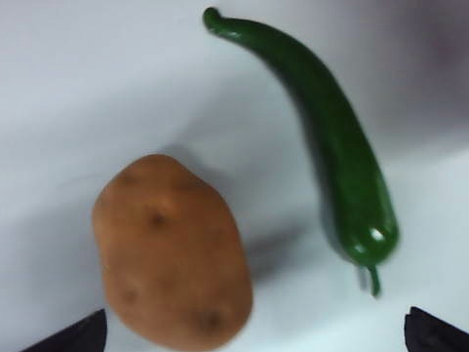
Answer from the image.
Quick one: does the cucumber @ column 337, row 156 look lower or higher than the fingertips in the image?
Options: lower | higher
higher
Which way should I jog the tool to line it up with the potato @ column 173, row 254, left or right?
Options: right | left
left
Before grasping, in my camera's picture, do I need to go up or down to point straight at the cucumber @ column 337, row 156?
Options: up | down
up
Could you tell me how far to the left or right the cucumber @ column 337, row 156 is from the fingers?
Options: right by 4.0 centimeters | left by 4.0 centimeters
right by 4.0 centimeters
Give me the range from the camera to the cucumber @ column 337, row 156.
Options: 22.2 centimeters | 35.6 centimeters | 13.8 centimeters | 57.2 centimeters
22.2 centimeters
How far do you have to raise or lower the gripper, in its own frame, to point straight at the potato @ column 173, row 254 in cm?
up by 0.5 centimeters
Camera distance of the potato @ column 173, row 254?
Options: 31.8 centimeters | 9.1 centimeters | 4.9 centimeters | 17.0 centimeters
17.0 centimeters
